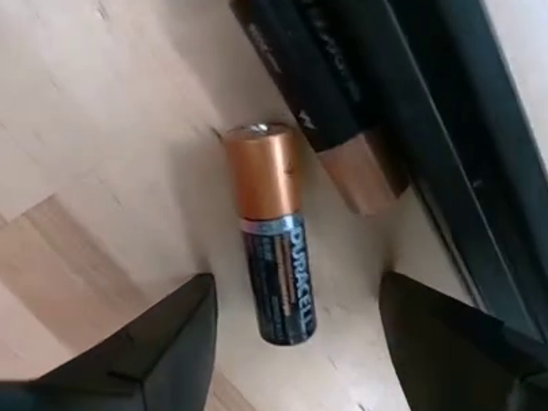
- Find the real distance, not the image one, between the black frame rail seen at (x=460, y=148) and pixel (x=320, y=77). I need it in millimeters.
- around 28 millimeters
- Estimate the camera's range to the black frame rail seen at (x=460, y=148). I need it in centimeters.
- around 7.9 centimeters
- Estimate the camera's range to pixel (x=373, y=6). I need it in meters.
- around 0.070 meters
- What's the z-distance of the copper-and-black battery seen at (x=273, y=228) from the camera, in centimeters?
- around 8.8 centimeters
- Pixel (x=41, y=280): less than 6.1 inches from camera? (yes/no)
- yes
